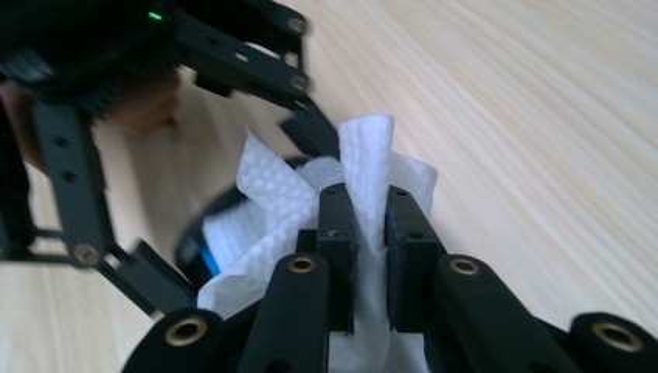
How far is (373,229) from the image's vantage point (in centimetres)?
8.8

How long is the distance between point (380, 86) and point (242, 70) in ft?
0.328

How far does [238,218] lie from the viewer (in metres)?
0.107

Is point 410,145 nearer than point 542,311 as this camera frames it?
No

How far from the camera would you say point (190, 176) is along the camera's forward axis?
175 millimetres

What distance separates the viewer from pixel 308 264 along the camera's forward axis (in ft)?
0.230

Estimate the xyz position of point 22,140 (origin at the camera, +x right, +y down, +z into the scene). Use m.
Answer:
(-0.096, -0.015, 0.105)

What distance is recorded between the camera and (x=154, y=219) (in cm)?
16.4

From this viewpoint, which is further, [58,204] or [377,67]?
[377,67]

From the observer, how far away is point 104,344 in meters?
0.138

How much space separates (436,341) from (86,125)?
115 millimetres

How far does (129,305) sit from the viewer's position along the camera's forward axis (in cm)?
14.5

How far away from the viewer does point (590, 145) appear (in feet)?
0.546

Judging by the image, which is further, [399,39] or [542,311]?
[399,39]

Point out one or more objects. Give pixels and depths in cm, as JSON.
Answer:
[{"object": "white wipe", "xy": [365, 156], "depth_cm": 9.3}]

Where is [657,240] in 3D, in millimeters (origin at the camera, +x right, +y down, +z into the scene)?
(139, 22, 142)

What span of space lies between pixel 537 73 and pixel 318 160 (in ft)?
0.485

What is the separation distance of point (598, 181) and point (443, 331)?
0.143 metres
